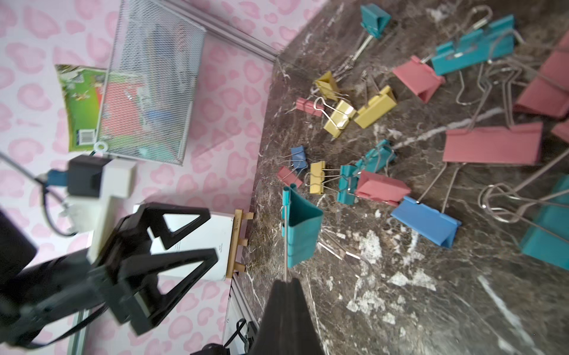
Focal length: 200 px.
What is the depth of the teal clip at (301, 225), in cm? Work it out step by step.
Actual size ~ 2.4 cm
Endpoints: (282, 226), (321, 225)
Apparent size = sqrt((321 - 282)**2 + (226 - 225)**2) = 39 px
Distance = focal length * actual size / apparent size = 200 * 2.4 / 39 = 12.3 cm
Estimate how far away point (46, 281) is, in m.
0.180
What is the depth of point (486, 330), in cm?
15.0
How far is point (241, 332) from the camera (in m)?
0.531
